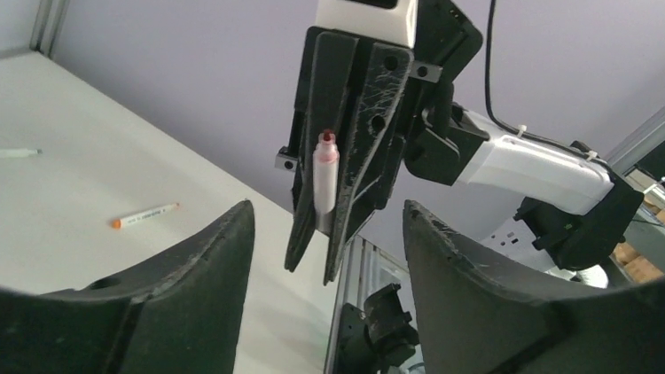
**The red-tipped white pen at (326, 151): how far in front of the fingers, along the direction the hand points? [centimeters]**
Around 3.3 centimeters.

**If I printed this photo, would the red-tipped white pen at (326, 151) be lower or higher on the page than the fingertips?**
Higher.

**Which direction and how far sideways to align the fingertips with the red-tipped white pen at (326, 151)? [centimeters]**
0.1 centimeters left.

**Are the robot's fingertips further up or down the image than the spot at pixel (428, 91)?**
Down.

